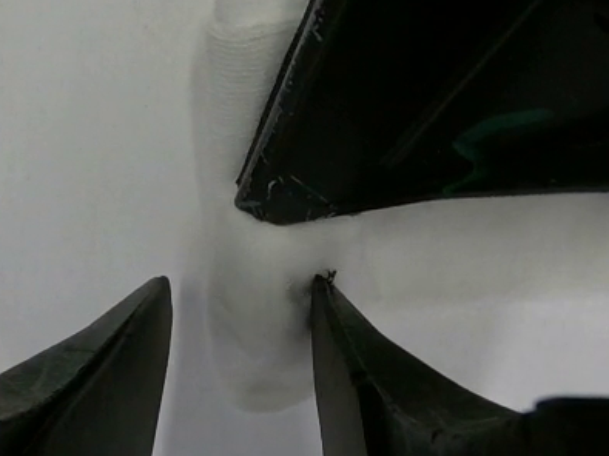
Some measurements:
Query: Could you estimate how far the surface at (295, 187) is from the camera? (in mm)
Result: About 128 millimetres.
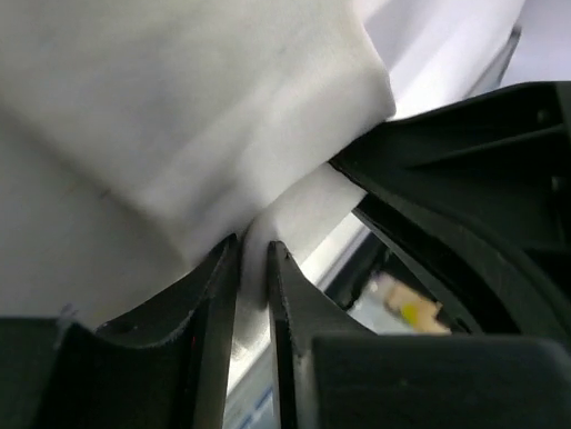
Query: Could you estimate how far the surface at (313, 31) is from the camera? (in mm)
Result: About 122 millimetres.
